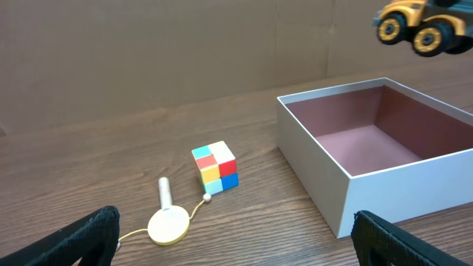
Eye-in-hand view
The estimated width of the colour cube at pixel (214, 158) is 2.1 inches.
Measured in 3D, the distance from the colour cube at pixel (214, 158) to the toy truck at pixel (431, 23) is 10.8 inches.
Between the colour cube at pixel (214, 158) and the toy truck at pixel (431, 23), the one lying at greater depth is the colour cube.
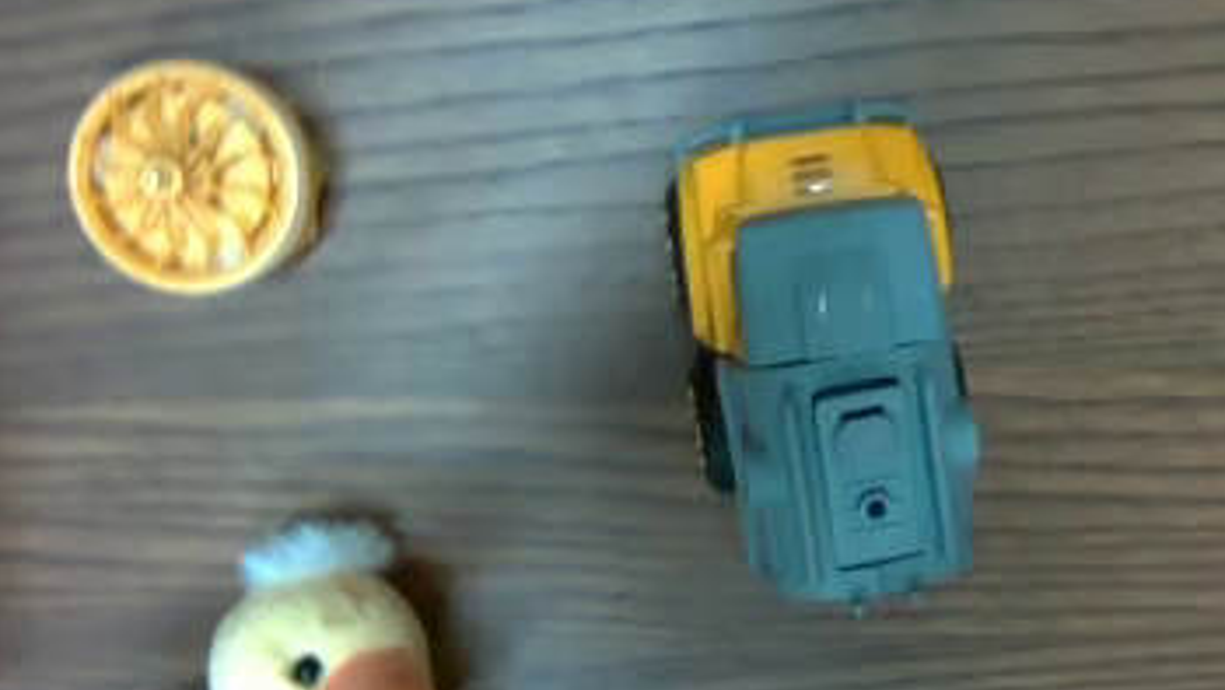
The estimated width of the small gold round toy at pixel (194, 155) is 2.1 inches.
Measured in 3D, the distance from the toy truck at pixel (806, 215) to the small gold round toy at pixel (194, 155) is 5.4 inches.
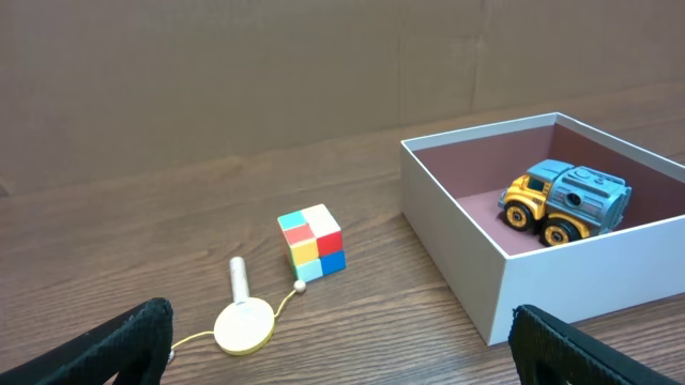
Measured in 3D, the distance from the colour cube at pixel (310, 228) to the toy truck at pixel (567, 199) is 9.4 inches.
